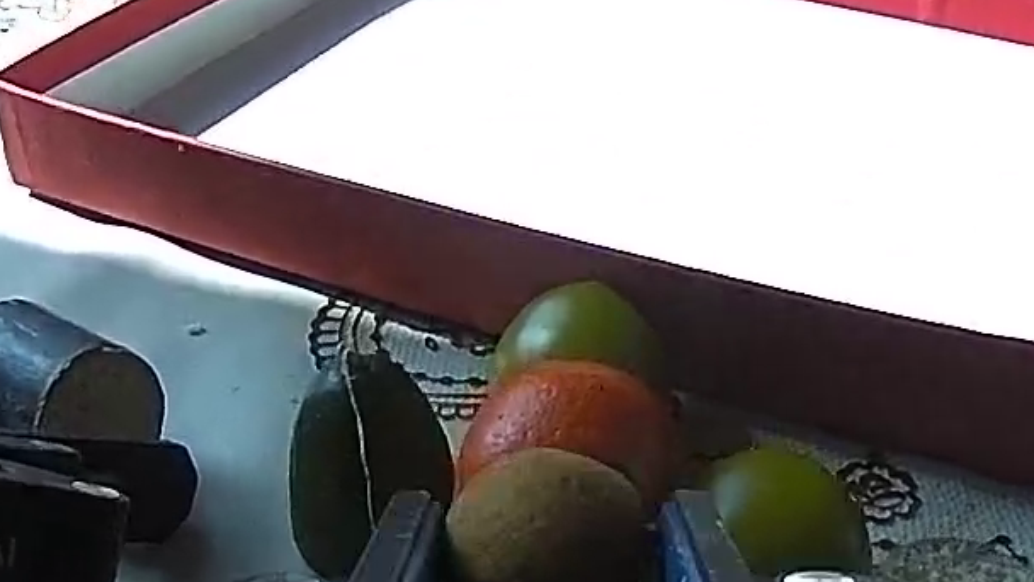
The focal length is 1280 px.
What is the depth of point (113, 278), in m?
0.307
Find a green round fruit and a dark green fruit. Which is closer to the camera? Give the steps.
Green round fruit: at (573, 319), depth ≈ 24.0 cm
Dark green fruit: at (366, 441), depth ≈ 21.4 cm
Comparison: 21.4 < 24.0
Closer to the camera: dark green fruit
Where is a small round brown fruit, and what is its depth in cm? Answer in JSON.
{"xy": [545, 533], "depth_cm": 12.8}
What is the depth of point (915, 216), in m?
0.323
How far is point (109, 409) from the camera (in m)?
0.233
